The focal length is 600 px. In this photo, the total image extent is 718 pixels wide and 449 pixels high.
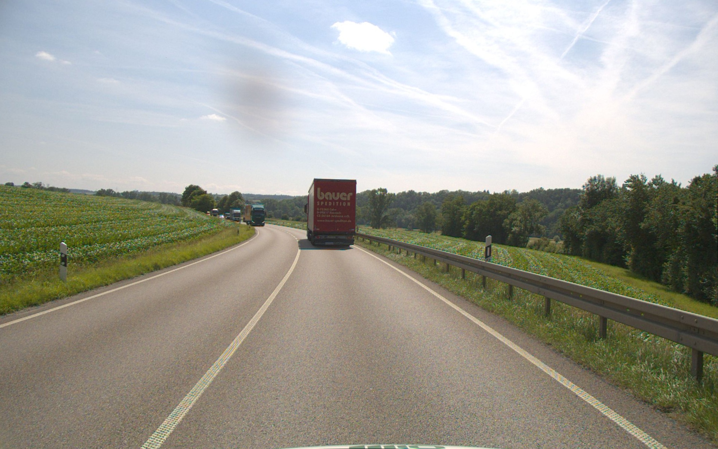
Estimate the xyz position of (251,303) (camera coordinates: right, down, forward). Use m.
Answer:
(-2.13, 1.48, 11.31)

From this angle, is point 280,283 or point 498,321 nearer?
point 498,321

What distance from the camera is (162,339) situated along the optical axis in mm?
7858

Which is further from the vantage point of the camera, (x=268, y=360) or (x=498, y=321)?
(x=498, y=321)

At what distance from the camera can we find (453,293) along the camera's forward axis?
13.4 m

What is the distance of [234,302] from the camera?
1140cm

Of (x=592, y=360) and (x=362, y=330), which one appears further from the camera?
(x=362, y=330)

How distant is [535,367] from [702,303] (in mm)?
36328

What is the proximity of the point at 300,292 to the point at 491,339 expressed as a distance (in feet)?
19.5

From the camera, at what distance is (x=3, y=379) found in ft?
19.3

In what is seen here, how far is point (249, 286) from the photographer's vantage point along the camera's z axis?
14.3m

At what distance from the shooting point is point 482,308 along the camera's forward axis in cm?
1125

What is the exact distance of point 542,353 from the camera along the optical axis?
7.41 m

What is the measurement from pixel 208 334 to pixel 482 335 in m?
3.78

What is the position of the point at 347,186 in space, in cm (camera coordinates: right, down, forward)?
(-105, -194, 3542)

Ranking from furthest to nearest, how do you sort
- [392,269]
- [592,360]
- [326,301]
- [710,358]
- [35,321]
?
[392,269] → [326,301] → [35,321] → [592,360] → [710,358]

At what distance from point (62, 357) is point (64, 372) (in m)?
0.80

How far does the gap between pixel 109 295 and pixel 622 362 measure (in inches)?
393

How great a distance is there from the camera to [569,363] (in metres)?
6.74

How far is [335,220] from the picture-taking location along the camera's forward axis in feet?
116

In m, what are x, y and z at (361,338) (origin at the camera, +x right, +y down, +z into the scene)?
(-0.04, 1.51, 8.17)

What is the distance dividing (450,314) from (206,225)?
59580 millimetres

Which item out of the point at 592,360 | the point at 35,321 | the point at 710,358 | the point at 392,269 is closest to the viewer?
the point at 710,358
